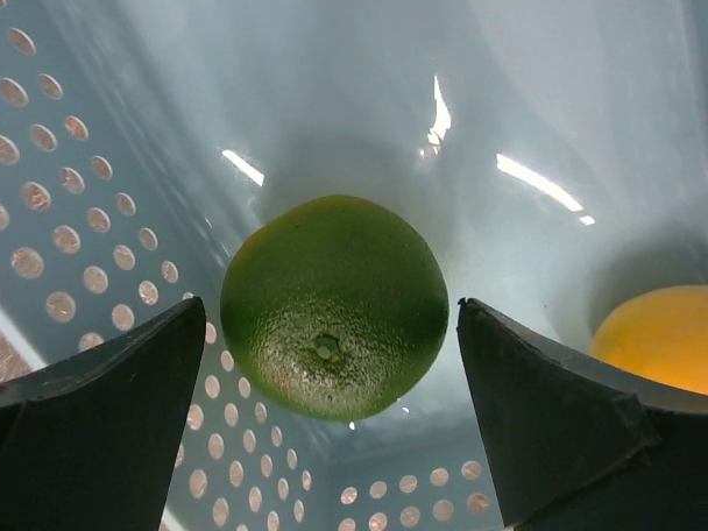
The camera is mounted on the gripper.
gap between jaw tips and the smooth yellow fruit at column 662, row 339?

Something like 0.102 m.

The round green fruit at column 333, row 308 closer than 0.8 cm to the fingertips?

no

